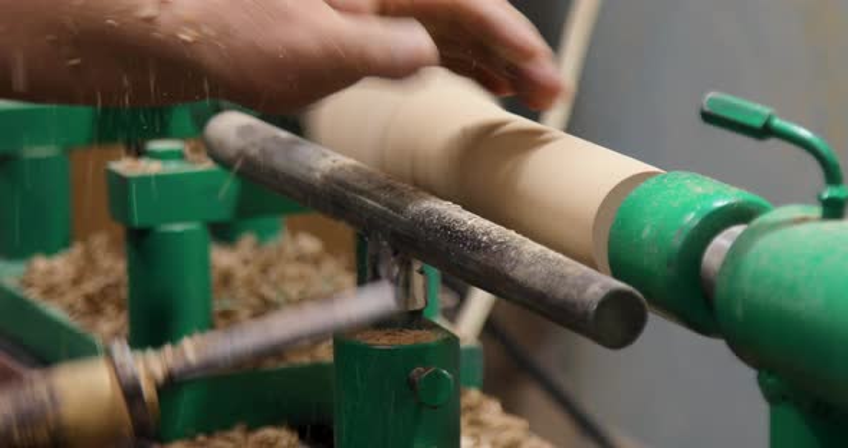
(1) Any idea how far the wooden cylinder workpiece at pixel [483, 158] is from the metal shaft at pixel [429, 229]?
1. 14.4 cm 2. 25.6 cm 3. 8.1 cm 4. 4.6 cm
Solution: 3
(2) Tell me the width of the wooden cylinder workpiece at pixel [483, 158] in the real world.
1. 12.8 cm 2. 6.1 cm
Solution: 2
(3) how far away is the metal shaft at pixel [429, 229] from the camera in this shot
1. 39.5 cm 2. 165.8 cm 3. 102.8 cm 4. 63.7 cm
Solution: 3
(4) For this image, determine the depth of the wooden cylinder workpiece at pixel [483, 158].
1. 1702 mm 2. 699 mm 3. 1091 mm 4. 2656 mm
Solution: 3
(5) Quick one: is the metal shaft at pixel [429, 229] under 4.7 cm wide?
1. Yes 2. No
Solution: 1
